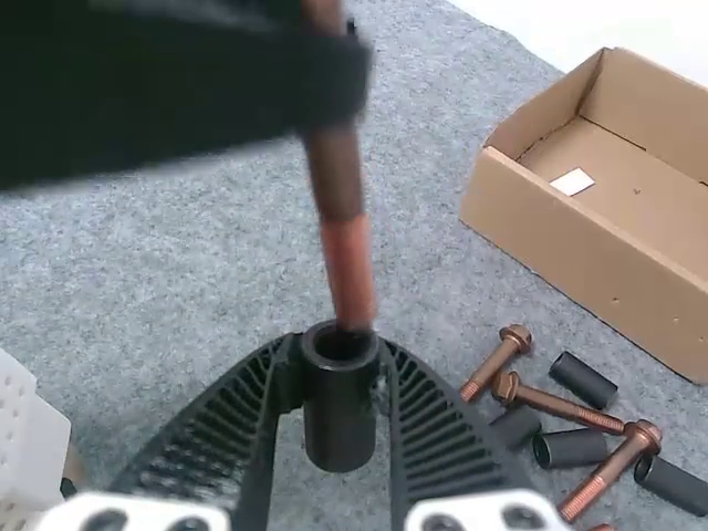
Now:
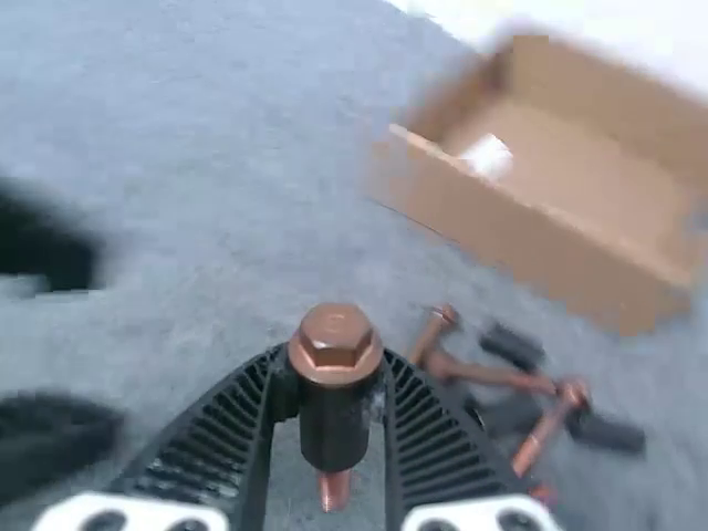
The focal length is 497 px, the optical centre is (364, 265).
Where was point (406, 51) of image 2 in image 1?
[501, 76]
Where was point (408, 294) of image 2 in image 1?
[481, 312]
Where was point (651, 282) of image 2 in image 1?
out of view
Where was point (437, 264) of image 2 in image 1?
[513, 287]
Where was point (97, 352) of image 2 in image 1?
[183, 322]
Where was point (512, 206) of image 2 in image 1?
[603, 238]
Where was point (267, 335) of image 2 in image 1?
hidden
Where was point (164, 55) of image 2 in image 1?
hidden
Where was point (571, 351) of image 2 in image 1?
[643, 394]
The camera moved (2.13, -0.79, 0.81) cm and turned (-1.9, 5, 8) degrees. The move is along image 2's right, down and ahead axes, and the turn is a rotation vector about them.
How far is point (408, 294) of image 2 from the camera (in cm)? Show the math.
Same point in image 1: (481, 312)
Lens distortion: small
Corrected for the turn = (481, 312) rotated by (1.9, -5, -8) degrees = (440, 281)
Parallax in x = 440 − 408 = 32 px
Pixels from centre = 440 − 364 = 76 px
Depth = (focal length × move right − pixels from centre × move ahead) ÷ parallax = (497 × 2.13 − 76 × 0.81) ÷ 32 = (1058.61 − 61.56) ÷ 32 = 997.05 ÷ 32 = 31.2 cm
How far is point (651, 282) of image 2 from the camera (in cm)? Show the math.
Same point in image 1: out of view, so can't triangulate
Depth by eye ≈ 27.2 cm
